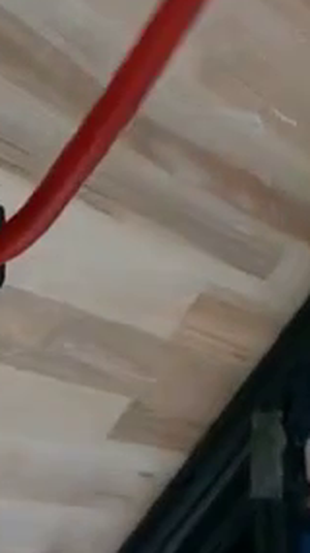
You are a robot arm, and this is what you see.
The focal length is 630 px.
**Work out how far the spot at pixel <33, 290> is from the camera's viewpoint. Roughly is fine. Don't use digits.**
three hundred fifteen millimetres

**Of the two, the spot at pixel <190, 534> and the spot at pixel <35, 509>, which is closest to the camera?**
the spot at pixel <35, 509>

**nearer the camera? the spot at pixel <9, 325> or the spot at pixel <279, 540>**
the spot at pixel <9, 325>

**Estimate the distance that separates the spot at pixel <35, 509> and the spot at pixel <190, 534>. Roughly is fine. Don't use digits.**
one hundred thirty-one millimetres

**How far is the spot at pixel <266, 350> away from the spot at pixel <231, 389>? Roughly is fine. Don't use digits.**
thirty-five millimetres

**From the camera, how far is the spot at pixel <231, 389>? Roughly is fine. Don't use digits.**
four hundred thirty-eight millimetres

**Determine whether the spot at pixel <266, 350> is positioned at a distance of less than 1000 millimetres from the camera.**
yep

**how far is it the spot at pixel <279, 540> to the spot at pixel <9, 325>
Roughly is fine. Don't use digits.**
two hundred eight millimetres

